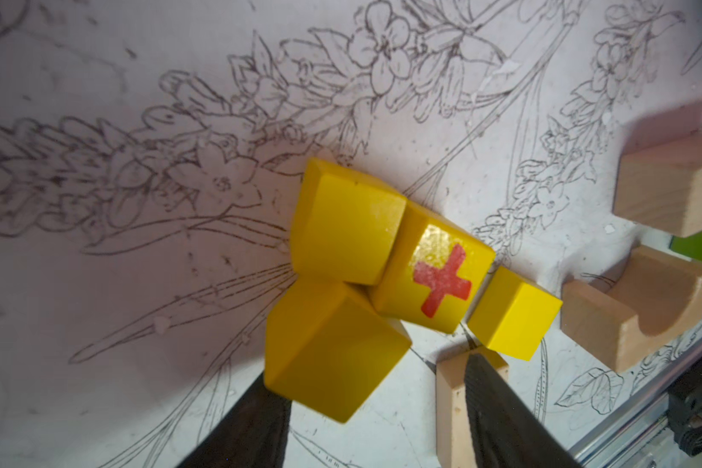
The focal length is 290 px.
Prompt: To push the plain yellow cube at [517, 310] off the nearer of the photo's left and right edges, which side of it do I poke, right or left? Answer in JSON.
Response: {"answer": "left"}

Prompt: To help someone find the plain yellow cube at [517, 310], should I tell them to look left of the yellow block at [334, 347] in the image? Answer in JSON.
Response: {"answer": "no"}

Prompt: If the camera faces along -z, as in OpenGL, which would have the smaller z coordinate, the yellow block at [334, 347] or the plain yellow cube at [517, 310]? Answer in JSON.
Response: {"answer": "the plain yellow cube"}

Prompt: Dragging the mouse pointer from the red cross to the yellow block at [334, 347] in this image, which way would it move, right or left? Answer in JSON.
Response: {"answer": "left"}

